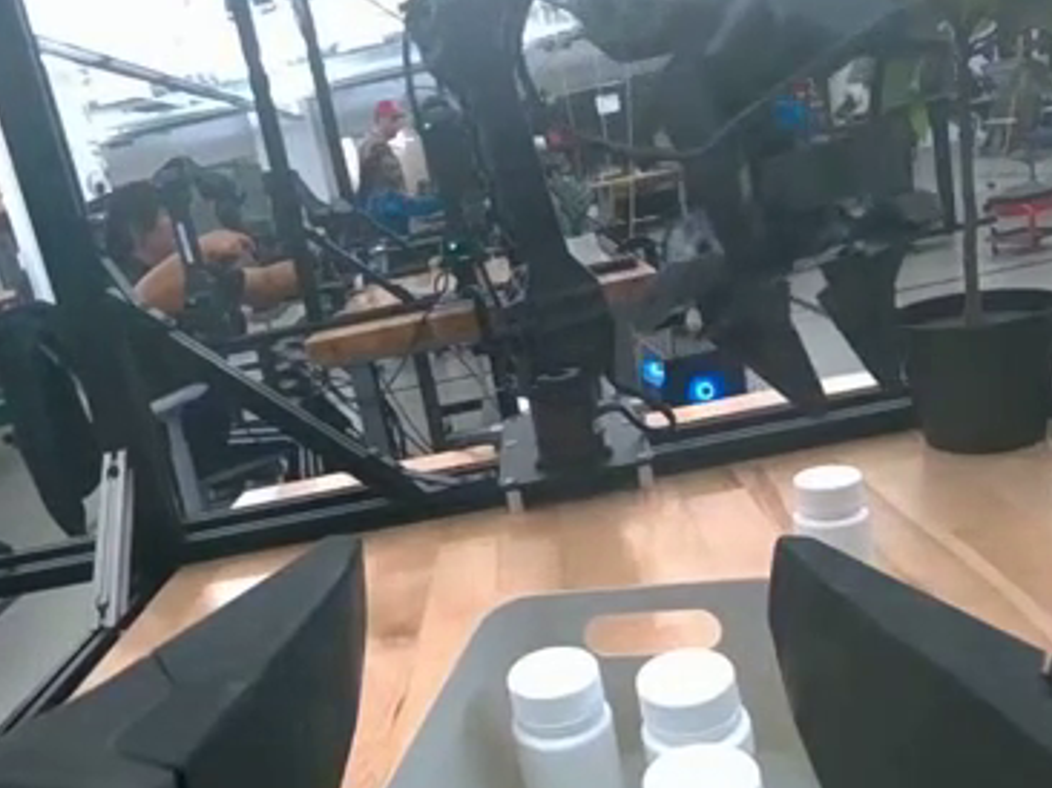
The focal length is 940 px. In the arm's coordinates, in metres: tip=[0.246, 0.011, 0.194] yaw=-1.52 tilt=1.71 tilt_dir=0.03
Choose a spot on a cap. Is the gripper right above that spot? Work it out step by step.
Cap: pixel (556, 677)
Going straight down, the gripper lands: below the image
Offset right in the image ~ -0.014 m
Offset up in the image ~ 0.234 m
Image right, in the arm's axes = (cos(yaw), sin(yaw)) = (cos(-1.52), sin(-1.52)) = (0.051, -0.999)
Image up, in the arm's axes = (-sin(yaw), cos(yaw)) = (0.999, 0.051)
Move = offset right * image right + offset up * image up = -0.014 * (0.051, -0.999) + 0.234 * (0.999, 0.051) = (0.233, 0.026) m
Goal = tip + move = (0.246, 0.011) + (0.233, 0.026) = (0.479, 0.037) m
Length of the move = sqrt(0.233**2 + 0.026**2) = 0.234 m
Lined up (within 0.02 m)? 0.234 >= 0.02, so no
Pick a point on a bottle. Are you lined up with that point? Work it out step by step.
Bottle: pixel (567, 749)
Going straight down, the gripper lands: below the image
Offset right in the image ~ -0.015 m
Offset up in the image ~ 0.220 m
Image right, in the arm's axes = (cos(yaw), sin(yaw)) = (cos(-1.52), sin(-1.52)) = (0.051, -0.999)
Image up, in the arm's axes = (-sin(yaw), cos(yaw)) = (0.999, 0.051)
Move = offset right * image right + offset up * image up = -0.015 * (0.051, -0.999) + 0.220 * (0.999, 0.051) = (0.219, 0.026) m
Goal = tip + move = (0.246, 0.011) + (0.219, 0.026) = (0.465, 0.037) m
Length of the move = sqrt(0.219**2 + 0.026**2) = 0.221 m
Lined up (within 0.02 m)? 0.221 >= 0.02, so no
